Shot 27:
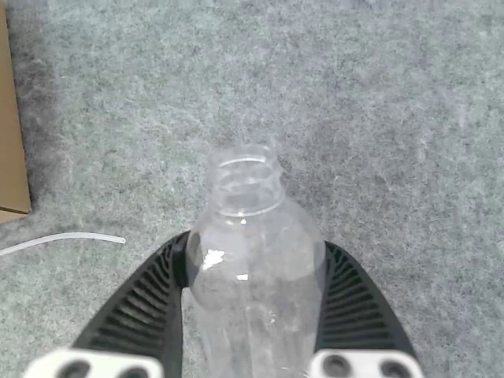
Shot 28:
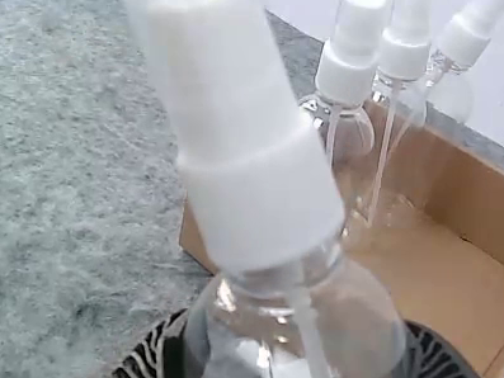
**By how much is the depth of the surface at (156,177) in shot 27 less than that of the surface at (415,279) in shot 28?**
9.3 cm

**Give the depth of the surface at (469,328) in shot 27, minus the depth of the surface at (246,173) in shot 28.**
11.0 cm

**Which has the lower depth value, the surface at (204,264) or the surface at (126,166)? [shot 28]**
the surface at (204,264)

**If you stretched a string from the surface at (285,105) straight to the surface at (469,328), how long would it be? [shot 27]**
about 16.4 cm

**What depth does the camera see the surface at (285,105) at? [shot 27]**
about 22.5 cm

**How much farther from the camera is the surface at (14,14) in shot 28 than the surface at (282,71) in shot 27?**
22.4 cm

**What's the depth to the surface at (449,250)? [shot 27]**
about 20.1 cm

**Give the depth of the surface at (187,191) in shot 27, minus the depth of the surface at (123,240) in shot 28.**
-8.0 cm

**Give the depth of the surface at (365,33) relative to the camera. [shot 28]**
about 20.9 cm

